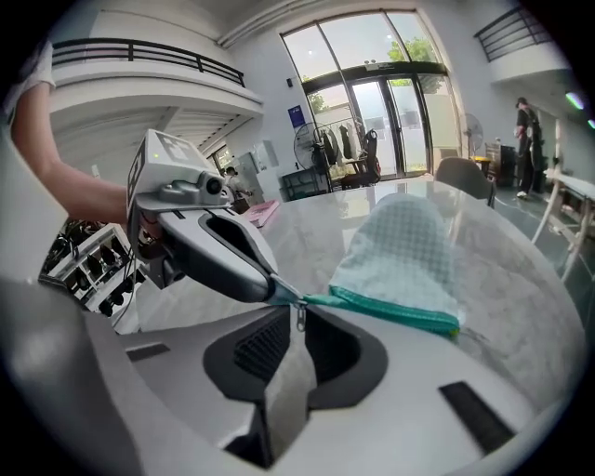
point-to-point distance the surface at 350,186–the surface at 295,189: 1.35 metres
the surface at 211,318 distance from viewpoint: 0.19 metres
the surface at 395,223 or the surface at 285,184 farther away: the surface at 285,184
